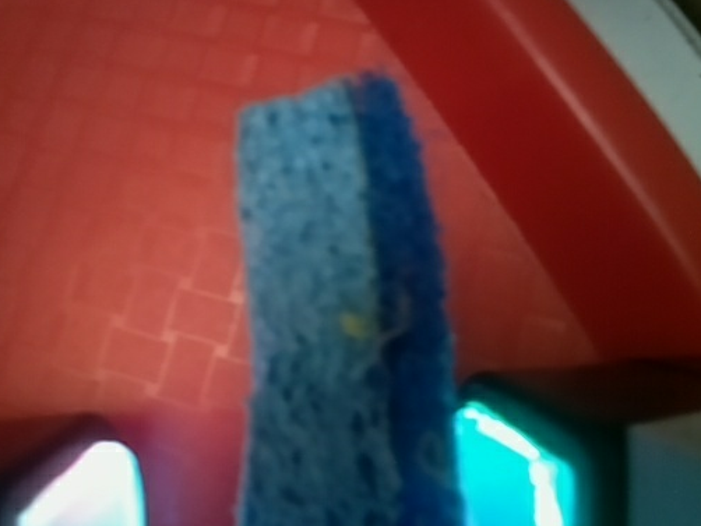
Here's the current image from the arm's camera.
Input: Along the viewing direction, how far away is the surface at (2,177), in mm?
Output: Close to 72 mm.
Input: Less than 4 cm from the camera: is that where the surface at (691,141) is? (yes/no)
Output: No
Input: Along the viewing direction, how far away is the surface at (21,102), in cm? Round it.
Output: 7 cm from the camera.
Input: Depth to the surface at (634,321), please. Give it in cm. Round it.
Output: Roughly 7 cm.
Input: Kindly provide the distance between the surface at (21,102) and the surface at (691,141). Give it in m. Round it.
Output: They're about 0.12 m apart.
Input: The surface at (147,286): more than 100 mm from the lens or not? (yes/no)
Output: No
